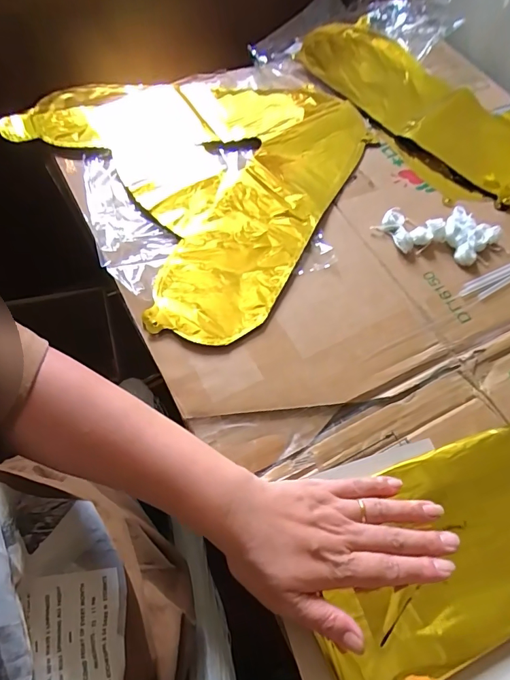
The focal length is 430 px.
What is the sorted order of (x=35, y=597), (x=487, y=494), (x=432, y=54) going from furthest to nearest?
(x=432, y=54)
(x=487, y=494)
(x=35, y=597)

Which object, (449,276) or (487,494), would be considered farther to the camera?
(449,276)

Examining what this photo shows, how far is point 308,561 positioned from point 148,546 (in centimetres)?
21.8

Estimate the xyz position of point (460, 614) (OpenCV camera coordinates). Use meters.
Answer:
(0.142, 0.192, 0.292)

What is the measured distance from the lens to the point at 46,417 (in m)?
0.257

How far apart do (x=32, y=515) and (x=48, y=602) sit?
6.3cm

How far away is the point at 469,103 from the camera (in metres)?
0.598

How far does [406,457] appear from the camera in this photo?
1.171 feet

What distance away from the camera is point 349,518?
0.992 ft

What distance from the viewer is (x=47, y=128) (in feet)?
1.694

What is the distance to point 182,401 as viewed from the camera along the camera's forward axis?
36.5 cm

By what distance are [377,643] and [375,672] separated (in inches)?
0.67

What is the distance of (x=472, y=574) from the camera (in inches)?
12.10

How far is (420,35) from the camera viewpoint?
70.1cm

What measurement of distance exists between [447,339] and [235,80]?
0.439 meters

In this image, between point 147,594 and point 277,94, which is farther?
point 277,94

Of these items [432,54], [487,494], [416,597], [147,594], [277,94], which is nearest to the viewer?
[416,597]

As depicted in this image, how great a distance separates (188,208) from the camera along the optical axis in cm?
46.6

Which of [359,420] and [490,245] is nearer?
[359,420]

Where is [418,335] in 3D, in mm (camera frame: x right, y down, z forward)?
(153, -2, 422)

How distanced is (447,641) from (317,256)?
0.343 m

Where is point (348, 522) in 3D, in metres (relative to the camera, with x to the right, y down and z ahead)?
(0.066, 0.130, 0.298)

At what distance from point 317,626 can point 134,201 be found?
42.7cm
